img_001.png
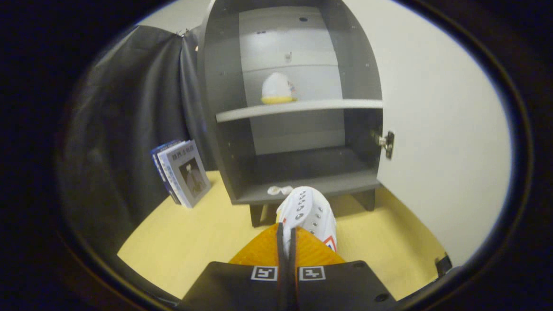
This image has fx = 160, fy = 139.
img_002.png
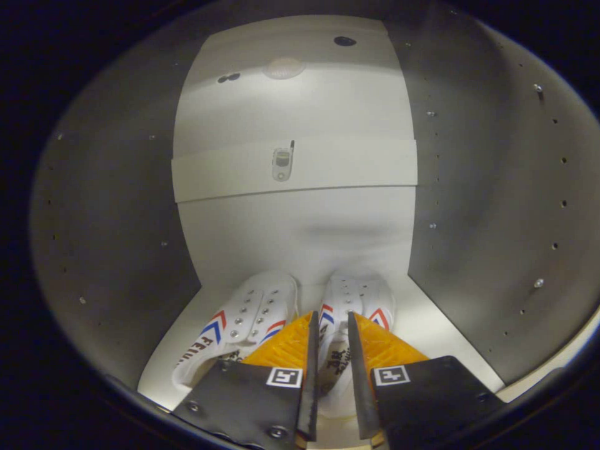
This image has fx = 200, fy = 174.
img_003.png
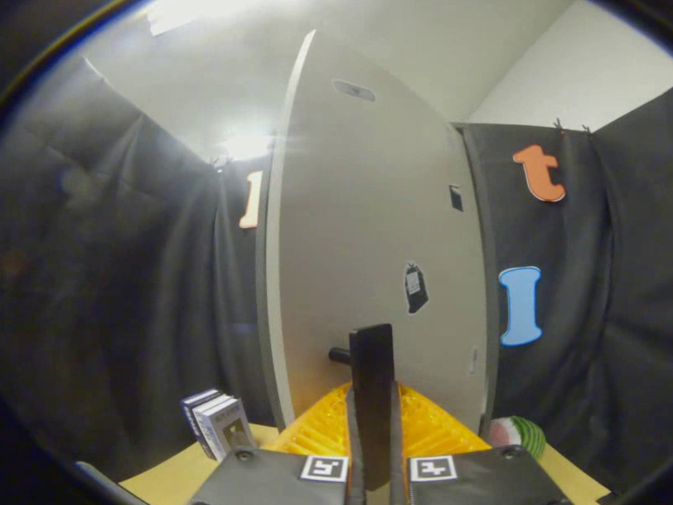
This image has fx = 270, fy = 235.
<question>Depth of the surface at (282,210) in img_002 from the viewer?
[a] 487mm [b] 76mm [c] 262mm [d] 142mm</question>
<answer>c</answer>
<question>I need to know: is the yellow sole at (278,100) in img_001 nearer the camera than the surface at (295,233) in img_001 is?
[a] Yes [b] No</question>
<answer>b</answer>
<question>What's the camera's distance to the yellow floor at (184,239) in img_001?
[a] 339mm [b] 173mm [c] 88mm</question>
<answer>a</answer>
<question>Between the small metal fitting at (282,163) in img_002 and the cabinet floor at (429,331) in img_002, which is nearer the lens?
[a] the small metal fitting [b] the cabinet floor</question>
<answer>b</answer>
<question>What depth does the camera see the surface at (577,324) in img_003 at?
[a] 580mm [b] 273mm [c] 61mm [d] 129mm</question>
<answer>a</answer>
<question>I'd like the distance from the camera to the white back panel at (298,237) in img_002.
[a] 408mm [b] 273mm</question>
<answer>b</answer>
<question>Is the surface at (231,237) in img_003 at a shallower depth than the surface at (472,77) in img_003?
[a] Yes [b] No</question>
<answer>a</answer>
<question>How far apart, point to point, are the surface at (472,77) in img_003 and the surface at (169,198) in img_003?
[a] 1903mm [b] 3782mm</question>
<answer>a</answer>
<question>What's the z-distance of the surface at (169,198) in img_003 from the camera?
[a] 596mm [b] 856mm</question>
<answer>b</answer>
